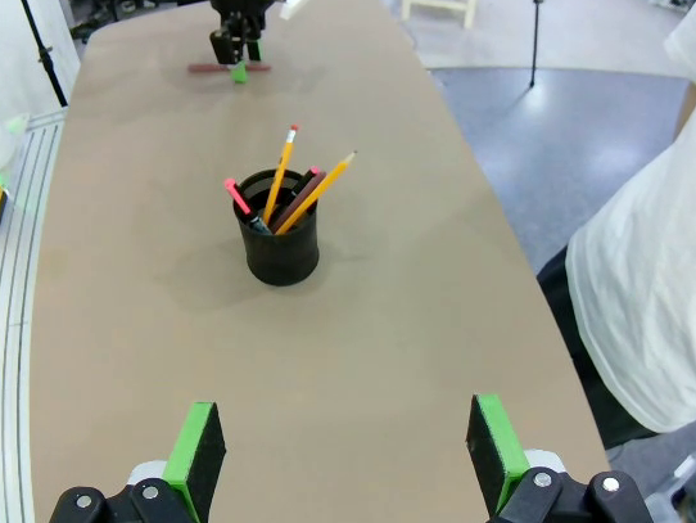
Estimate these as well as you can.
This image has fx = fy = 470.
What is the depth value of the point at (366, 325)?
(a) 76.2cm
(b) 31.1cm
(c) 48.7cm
c
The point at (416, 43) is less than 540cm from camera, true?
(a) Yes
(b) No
a
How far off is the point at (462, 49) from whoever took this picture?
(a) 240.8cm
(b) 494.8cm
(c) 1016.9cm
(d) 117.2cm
a
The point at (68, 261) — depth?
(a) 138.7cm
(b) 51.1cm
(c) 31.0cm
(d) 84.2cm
b
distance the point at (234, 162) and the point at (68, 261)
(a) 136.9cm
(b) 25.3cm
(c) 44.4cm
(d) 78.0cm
b
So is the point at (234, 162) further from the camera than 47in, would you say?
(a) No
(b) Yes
a
